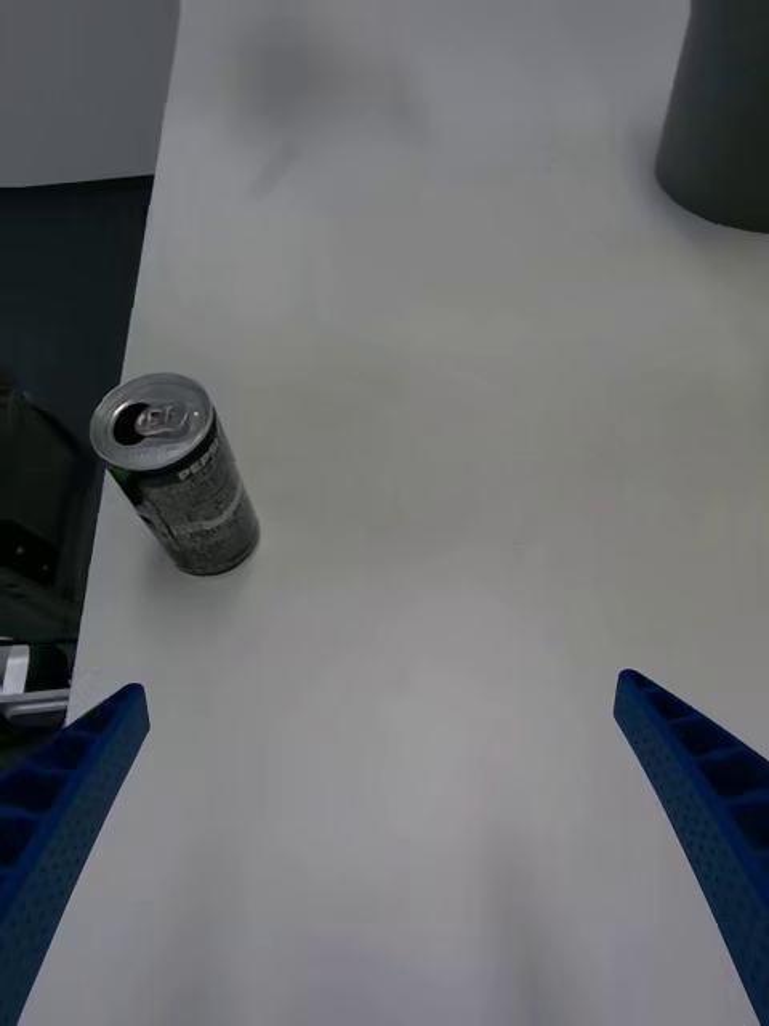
Width-wise, the can located at (172, 476) comes in at 4.9 cm.
A straight line from the gray bin located at (721, 111) to the can located at (172, 476) would be 45.8 cm long.
Comparing the can located at (172, 476) with the gray bin located at (721, 111), the object at greater depth is the gray bin.
